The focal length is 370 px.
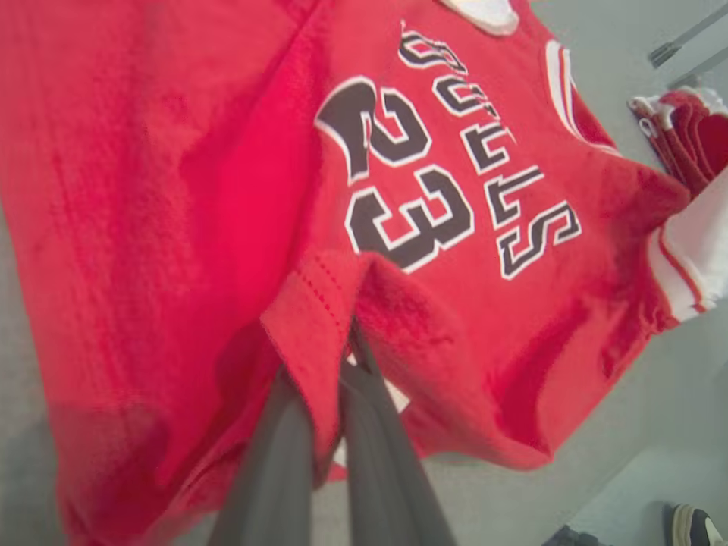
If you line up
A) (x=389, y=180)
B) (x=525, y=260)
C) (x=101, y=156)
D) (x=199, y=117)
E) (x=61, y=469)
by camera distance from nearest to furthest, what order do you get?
(x=61, y=469)
(x=101, y=156)
(x=199, y=117)
(x=389, y=180)
(x=525, y=260)

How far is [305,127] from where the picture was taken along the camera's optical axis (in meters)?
0.161

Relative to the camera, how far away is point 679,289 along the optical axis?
0.250 m

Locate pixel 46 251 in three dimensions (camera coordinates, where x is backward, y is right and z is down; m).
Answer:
(-0.107, -0.099, -0.007)

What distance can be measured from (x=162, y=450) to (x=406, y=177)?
0.491 feet

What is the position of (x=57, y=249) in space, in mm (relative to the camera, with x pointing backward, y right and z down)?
(-109, -97, -7)

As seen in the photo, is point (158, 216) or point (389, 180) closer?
point (158, 216)

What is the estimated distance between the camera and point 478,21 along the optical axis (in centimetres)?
25.6

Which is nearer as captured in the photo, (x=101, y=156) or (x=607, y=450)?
(x=101, y=156)

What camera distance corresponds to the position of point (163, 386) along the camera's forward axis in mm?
116

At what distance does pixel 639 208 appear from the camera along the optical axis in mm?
285

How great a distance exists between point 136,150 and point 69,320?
0.063 m

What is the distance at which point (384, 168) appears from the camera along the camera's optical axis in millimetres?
178

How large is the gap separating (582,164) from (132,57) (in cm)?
27.3

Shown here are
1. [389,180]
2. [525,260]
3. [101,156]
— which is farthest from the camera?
[525,260]

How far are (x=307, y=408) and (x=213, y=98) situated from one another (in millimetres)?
135

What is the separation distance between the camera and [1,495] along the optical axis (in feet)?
0.297

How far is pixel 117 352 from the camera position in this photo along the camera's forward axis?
0.366 ft

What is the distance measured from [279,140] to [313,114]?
0.020 m

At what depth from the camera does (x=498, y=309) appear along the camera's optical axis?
200mm

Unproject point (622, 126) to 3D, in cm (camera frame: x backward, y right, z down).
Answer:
(-36.3, 24.2, -13.8)

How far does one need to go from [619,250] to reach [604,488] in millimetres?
154

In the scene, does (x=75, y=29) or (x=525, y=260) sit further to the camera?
(x=525, y=260)
